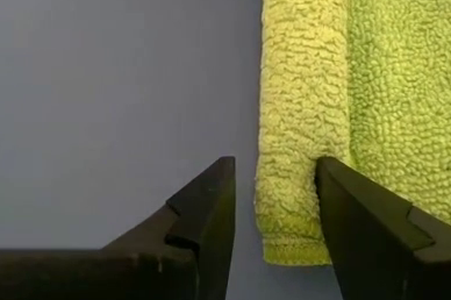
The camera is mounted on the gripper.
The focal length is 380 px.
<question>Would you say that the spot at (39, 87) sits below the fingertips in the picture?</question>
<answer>no</answer>
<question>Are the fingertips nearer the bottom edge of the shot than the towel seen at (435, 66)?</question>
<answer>yes</answer>
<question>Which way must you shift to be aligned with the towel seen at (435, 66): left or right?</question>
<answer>right</answer>
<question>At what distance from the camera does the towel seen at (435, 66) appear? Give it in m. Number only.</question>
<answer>0.137</answer>
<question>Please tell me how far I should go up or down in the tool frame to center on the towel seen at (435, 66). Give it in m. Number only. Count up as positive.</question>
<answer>0.023</answer>
